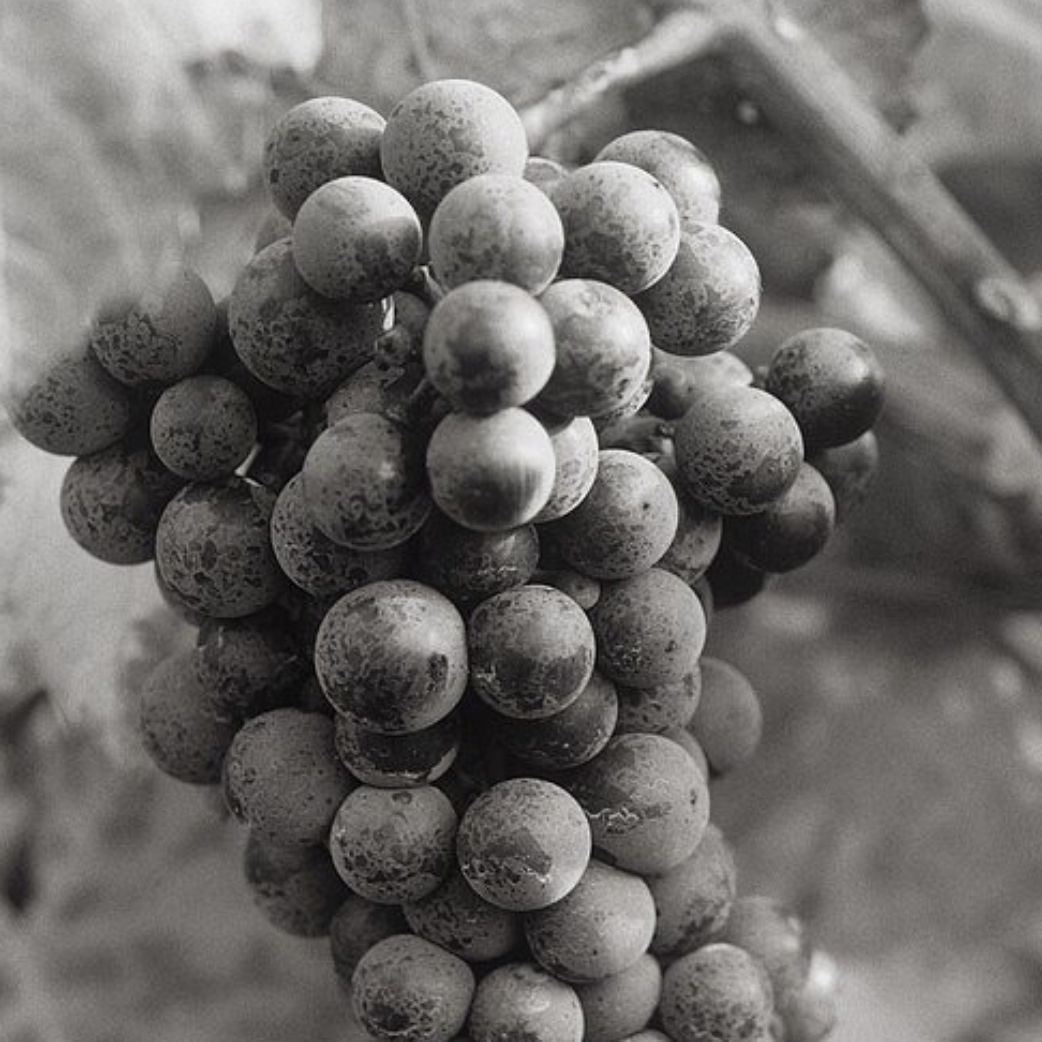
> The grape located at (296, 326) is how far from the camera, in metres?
roughly 0.29 metres
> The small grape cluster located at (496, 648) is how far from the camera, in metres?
roughly 0.28 metres
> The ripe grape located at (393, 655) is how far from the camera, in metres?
roughly 0.28 metres
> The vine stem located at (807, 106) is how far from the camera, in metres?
roughly 0.34 metres
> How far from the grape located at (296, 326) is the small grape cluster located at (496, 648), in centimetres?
roughly 3 centimetres
